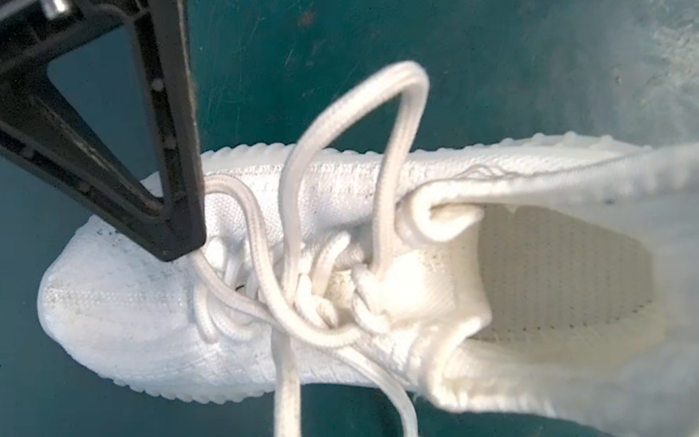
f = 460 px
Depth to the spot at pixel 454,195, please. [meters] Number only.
0.115
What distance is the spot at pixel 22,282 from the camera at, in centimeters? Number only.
22.1
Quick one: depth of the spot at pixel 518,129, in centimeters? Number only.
18.1
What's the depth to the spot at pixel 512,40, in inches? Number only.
7.1
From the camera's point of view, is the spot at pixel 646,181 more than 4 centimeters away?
Yes.
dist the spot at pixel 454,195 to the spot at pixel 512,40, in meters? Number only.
0.095
